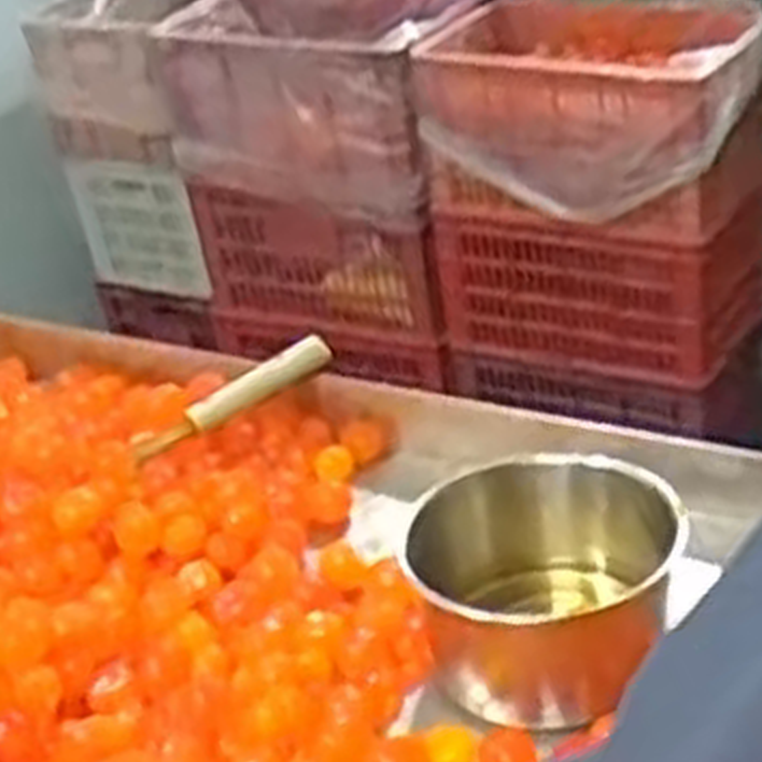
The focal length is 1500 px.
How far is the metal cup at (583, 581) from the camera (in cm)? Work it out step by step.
Endpoints: (398, 555), (682, 555)
Actual size ≈ 15.4 cm
Size in pixels = 682 − 398 = 284 px
Depth = focal length × actual size ÷ size in pixels = 1500 × 15.4 ÷ 284 = 81.3 cm
